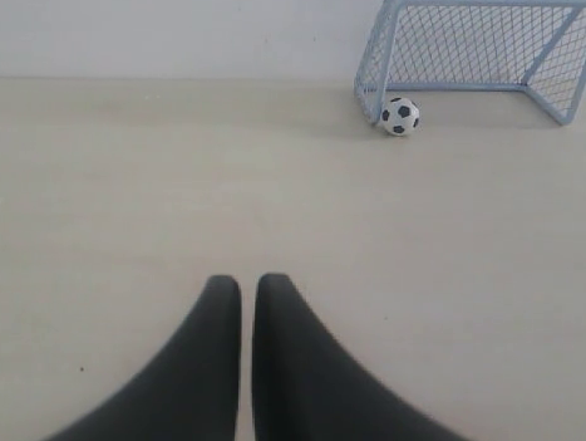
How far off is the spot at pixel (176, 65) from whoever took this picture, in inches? 26.6 inches
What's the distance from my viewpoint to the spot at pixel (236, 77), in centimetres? 69.4 centimetres
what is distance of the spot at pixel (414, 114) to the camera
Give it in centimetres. 57.7 centimetres
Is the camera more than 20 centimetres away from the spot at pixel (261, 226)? yep
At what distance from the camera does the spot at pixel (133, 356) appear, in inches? 14.1 inches
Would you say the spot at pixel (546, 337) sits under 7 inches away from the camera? nope
